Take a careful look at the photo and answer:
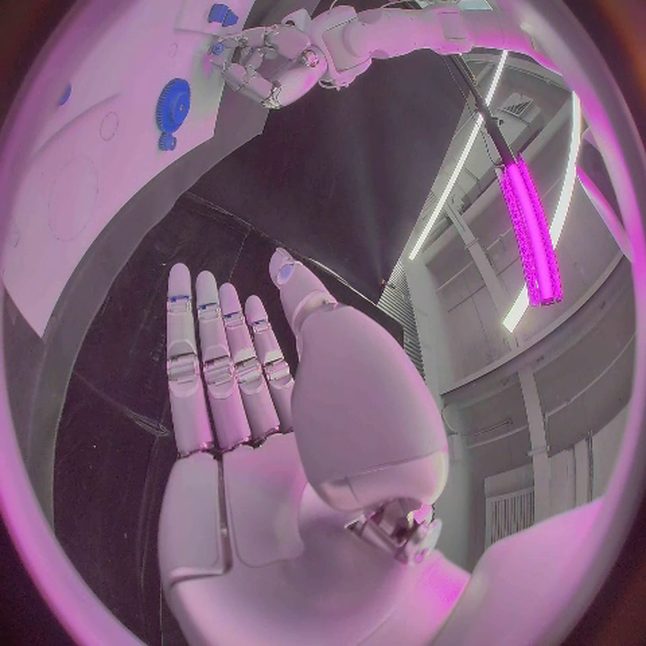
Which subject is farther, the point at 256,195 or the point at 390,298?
the point at 390,298

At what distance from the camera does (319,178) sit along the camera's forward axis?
2.587 feet

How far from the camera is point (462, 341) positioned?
6.294 ft

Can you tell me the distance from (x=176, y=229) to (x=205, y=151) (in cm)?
63.0

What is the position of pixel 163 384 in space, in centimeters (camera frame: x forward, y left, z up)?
(51.9, 56.9, -18.5)

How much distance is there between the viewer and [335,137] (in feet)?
2.274

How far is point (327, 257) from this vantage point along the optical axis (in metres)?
1.002

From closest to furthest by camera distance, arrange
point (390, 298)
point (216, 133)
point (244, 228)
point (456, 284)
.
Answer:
point (216, 133) < point (244, 228) < point (390, 298) < point (456, 284)

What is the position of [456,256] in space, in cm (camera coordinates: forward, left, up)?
(215.9, -209.4, 78.9)

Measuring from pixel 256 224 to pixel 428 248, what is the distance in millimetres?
2914

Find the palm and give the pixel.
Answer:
(257, 405)

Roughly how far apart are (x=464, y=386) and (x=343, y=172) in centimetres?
185.1

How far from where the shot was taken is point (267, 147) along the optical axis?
68.0cm

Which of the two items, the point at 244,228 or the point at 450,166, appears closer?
the point at 244,228

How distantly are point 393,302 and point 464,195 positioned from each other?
2.256 m

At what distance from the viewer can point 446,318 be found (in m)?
2.229

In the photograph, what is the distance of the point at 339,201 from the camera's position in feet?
2.810

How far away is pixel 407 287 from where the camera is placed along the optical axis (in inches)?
72.56
